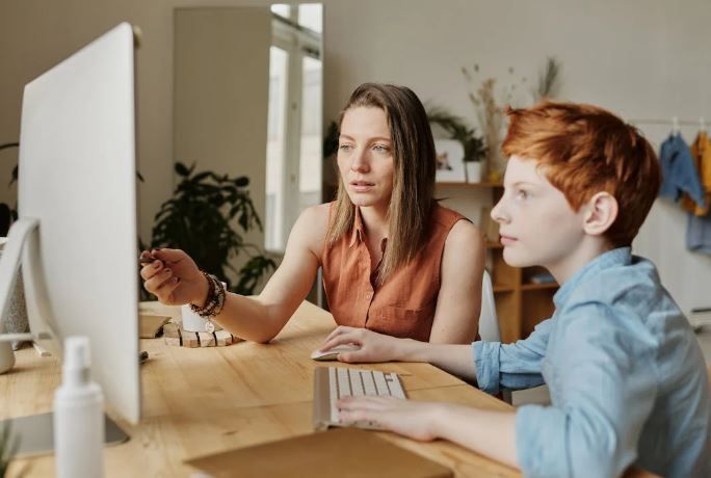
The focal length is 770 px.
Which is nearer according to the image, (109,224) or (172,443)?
(109,224)

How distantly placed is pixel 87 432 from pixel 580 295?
61cm

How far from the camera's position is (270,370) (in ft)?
4.61

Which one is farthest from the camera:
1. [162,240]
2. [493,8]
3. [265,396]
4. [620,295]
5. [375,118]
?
[493,8]

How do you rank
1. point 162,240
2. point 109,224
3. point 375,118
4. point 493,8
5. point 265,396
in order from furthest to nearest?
point 493,8
point 162,240
point 375,118
point 265,396
point 109,224

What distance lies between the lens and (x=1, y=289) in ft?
3.46

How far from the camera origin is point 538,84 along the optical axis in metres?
4.81

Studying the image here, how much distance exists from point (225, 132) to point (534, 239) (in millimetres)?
3148

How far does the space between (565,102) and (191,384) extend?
76 centimetres

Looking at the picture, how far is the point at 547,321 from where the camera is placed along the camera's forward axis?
134 cm

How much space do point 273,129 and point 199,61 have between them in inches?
20.7

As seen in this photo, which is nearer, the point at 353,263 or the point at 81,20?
the point at 353,263

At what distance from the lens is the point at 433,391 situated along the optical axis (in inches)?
49.6

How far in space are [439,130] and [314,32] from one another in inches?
38.7

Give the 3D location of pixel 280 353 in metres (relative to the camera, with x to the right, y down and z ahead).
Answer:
(-0.15, 0.23, 1.55)

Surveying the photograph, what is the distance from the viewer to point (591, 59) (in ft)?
16.3

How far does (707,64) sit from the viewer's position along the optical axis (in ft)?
17.4

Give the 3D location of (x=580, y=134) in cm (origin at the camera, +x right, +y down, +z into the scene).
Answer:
(31, -15, 107)

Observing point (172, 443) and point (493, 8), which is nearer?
point (172, 443)

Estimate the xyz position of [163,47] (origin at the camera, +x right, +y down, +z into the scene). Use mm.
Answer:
(-1016, -1016, 4070)

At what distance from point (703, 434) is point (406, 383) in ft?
1.53

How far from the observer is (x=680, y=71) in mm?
5215

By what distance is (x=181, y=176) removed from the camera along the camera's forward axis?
404 cm
